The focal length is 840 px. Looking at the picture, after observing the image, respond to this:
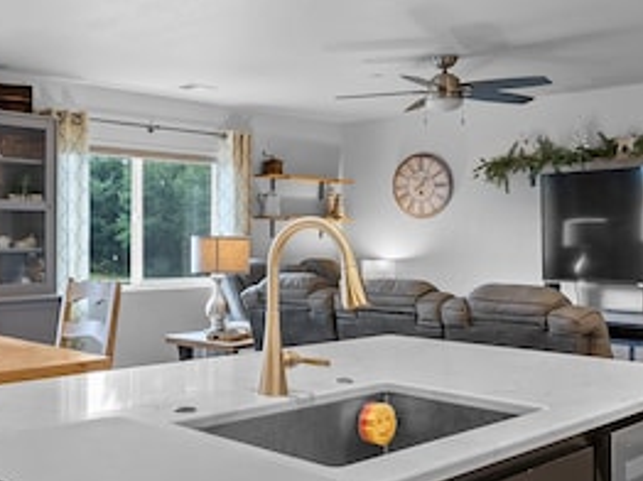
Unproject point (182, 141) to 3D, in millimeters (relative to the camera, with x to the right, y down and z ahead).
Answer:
(-1157, -819, 6805)

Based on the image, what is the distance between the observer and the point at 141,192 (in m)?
6.61

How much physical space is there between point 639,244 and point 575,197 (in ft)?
1.86

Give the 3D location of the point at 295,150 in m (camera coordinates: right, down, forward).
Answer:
(-0.27, -0.82, 7.81)

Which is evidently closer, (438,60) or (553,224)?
(438,60)

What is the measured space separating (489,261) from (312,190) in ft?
5.64

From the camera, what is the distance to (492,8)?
423 centimetres

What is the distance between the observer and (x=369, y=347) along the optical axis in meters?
2.66

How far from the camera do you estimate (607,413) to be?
1862mm

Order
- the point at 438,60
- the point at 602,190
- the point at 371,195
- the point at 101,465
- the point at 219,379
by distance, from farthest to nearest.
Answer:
the point at 371,195 → the point at 602,190 → the point at 438,60 → the point at 219,379 → the point at 101,465

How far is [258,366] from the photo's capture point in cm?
220

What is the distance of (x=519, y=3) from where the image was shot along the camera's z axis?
13.6 feet

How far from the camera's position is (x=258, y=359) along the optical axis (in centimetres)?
223

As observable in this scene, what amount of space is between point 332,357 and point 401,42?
2.89 m

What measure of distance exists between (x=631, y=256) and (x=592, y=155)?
0.80 meters

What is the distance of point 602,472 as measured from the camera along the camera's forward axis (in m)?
1.94

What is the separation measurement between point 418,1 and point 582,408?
2.61 metres

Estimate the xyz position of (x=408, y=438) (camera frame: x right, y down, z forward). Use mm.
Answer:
(195, 473, 2065)

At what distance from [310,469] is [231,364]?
1.01 meters

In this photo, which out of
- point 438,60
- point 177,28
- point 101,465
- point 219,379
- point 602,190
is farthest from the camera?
point 602,190

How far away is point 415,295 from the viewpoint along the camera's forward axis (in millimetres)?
4663

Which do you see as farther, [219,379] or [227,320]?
[227,320]

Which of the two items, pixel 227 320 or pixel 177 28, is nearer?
pixel 177 28
